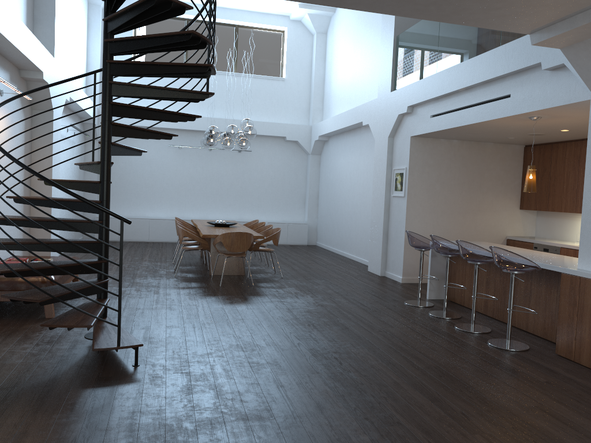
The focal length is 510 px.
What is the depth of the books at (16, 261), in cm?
634.2
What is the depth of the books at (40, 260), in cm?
638.6
